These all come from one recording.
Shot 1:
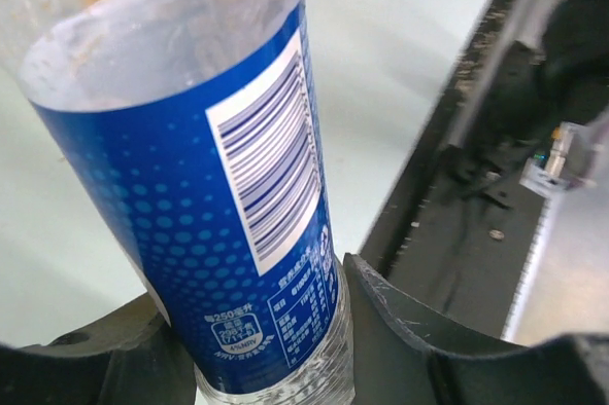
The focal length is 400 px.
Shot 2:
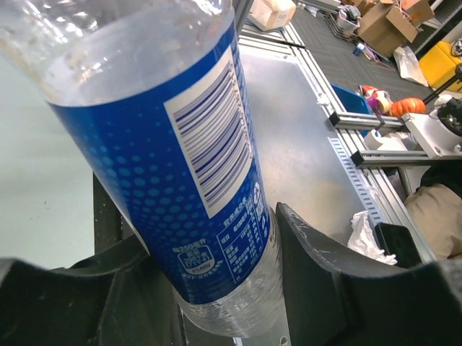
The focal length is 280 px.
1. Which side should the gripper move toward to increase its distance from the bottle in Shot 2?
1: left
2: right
2
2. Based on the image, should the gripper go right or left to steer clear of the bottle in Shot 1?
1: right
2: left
1
